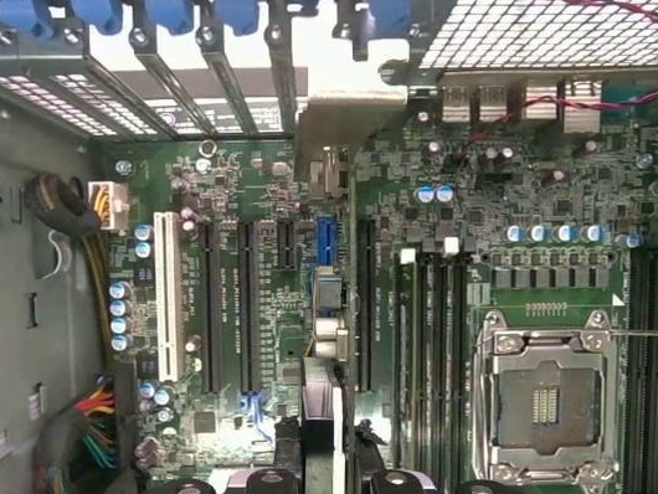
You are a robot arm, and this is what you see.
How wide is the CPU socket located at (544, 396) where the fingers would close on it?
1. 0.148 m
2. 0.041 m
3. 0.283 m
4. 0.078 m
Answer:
4.
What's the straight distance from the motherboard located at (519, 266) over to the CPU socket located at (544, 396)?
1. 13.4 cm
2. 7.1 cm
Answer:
2.
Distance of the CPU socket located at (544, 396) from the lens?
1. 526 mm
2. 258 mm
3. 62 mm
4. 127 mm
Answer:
2.
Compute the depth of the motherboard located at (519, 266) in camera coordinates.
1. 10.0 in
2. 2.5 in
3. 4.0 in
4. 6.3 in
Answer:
1.
